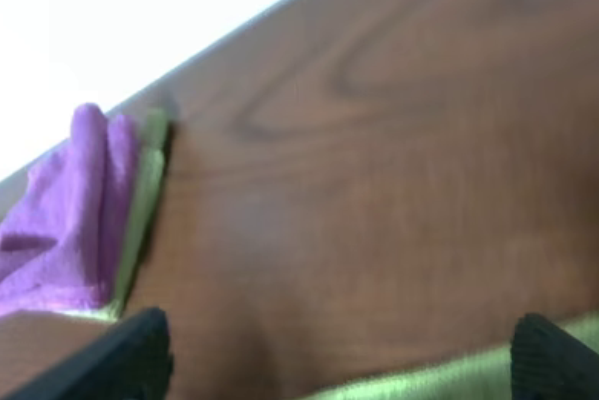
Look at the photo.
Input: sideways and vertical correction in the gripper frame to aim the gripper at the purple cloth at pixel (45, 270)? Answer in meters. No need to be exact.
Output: 0.20 meters to the left and 0.13 meters down
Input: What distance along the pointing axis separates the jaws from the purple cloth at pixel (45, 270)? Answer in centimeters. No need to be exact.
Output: 20 centimeters
